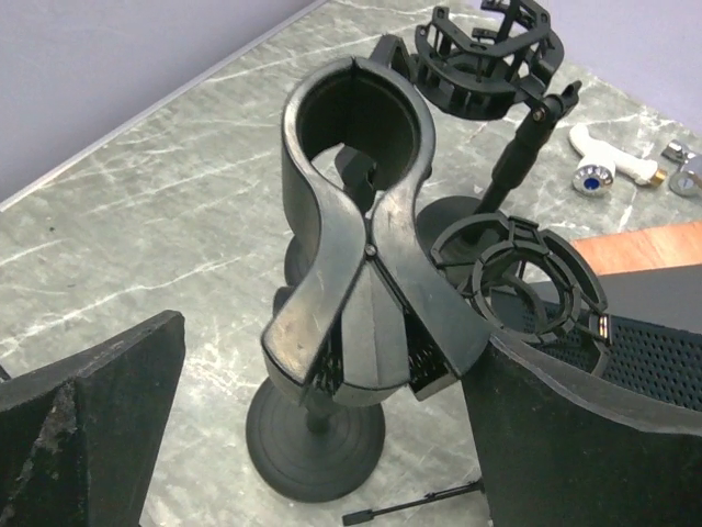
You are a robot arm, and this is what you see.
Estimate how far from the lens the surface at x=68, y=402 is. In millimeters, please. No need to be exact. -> About 85 mm
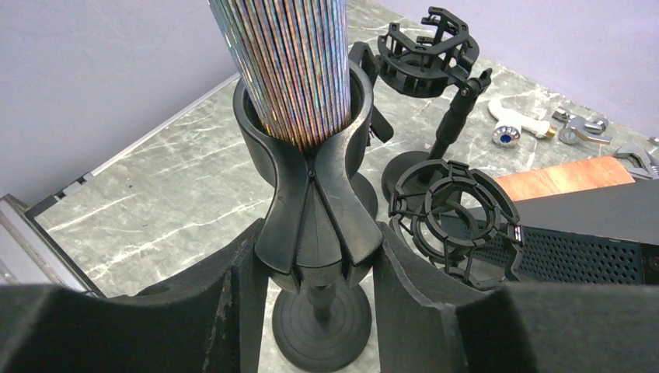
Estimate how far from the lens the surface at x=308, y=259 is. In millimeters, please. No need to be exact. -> About 108 mm
